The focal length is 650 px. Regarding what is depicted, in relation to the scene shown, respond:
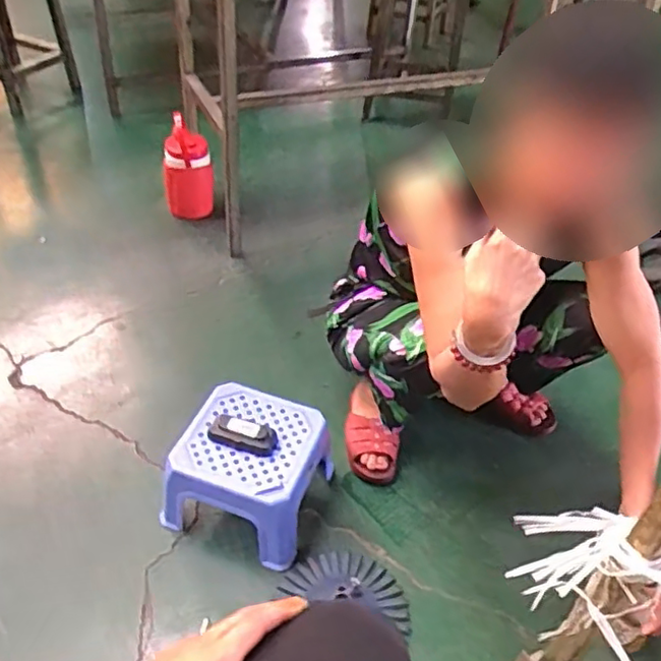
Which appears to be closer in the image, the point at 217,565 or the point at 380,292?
the point at 217,565

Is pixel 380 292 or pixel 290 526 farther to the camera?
pixel 380 292

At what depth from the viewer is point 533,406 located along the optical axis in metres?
1.324

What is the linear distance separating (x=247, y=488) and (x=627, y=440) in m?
0.602

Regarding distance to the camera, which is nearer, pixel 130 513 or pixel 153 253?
pixel 130 513

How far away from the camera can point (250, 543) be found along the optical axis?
1.084m

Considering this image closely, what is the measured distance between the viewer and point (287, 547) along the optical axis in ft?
3.467

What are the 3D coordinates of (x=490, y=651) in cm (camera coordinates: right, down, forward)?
(24.7, 49.5, 100.0)

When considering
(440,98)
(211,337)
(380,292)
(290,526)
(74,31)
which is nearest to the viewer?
(290,526)

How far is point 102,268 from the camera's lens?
5.310 feet

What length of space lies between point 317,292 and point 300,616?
1.106 metres

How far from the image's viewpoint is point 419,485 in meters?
1.226

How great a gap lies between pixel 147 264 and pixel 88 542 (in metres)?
0.761

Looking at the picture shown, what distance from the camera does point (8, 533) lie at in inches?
42.47

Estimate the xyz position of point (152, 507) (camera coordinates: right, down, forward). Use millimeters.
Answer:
(-310, 309, 1126)

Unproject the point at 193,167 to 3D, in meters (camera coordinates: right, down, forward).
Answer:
(-0.361, -0.430, 1.708)

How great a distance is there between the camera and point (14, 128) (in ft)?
6.673

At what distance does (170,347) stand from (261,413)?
0.429 m

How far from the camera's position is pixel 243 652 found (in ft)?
1.563

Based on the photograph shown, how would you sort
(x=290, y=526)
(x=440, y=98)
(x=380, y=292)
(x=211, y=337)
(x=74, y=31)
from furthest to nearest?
(x=440, y=98)
(x=74, y=31)
(x=211, y=337)
(x=380, y=292)
(x=290, y=526)

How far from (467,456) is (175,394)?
62.6 centimetres

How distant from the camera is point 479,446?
1360 millimetres

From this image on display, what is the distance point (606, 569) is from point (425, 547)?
0.520 m
